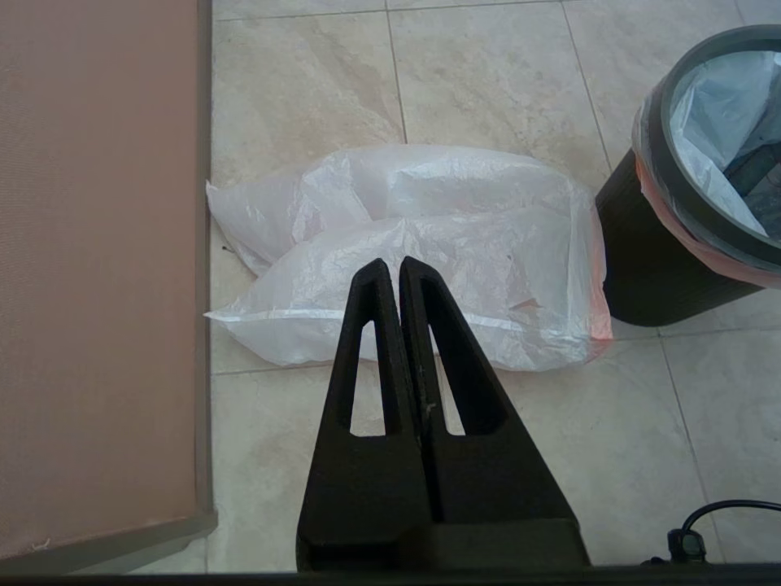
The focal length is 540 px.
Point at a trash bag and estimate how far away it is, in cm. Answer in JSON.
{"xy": [475, 210], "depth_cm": 68.2}
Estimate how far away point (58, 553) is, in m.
0.370
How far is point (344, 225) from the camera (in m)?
0.680
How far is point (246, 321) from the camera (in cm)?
60.6
